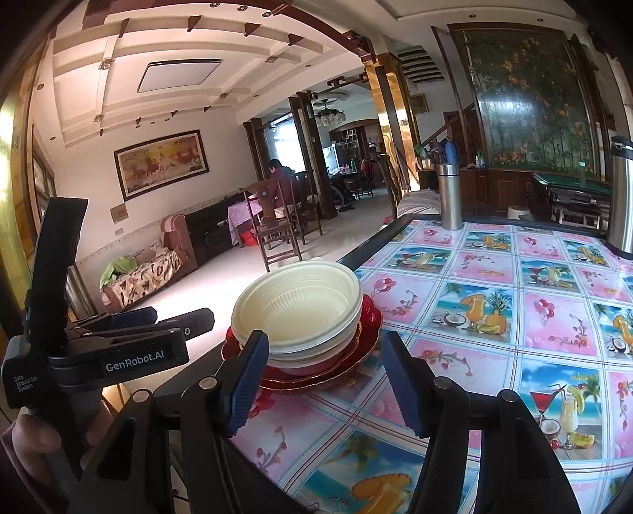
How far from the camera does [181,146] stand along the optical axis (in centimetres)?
370.2

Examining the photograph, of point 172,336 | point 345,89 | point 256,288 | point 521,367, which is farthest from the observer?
point 345,89

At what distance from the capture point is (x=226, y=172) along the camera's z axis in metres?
4.592

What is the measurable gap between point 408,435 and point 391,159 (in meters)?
3.592

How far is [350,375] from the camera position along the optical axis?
26.4 cm

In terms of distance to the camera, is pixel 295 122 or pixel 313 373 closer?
pixel 313 373

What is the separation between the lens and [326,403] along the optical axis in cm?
23.2

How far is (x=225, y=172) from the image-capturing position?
457.7 cm

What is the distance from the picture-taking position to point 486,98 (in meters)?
2.012

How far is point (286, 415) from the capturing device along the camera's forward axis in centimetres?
22.0

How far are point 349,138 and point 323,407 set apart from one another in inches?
261.15

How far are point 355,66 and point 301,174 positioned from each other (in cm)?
199.5

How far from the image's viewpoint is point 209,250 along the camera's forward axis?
3.797 m

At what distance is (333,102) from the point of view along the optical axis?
17.183ft

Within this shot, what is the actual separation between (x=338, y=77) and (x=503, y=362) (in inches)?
172.39

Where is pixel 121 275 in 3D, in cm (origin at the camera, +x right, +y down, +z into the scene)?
(-310.6, 5.4, 279.4)

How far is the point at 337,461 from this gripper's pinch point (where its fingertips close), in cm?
13.2

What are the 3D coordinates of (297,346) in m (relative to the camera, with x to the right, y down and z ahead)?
(-0.022, 0.063, 0.202)

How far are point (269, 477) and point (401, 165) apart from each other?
3588 mm

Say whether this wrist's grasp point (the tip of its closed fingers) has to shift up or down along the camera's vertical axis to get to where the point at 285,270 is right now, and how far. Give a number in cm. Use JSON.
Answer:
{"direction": "up", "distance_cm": 3.9}

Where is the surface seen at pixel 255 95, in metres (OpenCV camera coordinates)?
(-1.345, -3.540, 3.780)

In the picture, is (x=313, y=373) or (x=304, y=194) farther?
(x=304, y=194)

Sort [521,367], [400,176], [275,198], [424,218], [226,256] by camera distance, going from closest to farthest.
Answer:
1. [521,367]
2. [424,218]
3. [275,198]
4. [400,176]
5. [226,256]

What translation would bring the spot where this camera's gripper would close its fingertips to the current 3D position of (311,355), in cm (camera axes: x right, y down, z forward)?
(-1.1, 3.9, 8.3)

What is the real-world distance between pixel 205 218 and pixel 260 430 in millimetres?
4443

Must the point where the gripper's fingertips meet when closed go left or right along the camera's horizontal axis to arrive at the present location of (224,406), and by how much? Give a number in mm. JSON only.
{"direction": "left", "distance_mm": 33}

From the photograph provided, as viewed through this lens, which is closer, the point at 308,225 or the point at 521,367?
the point at 521,367
